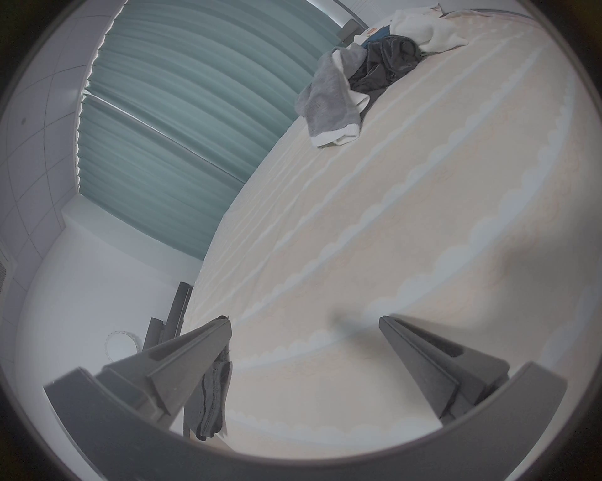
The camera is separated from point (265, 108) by one hundred fourteen centimetres.
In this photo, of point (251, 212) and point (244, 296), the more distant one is point (251, 212).
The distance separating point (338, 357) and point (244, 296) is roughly twenty-two centimetres.
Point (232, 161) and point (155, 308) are two hundred fifteen centimetres apart.
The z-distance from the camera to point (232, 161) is one hundred forty-four centimetres.
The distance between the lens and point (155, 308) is one hundred sixty-five centimetres.
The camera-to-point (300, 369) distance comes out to twelve centimetres.
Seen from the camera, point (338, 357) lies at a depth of ten centimetres.
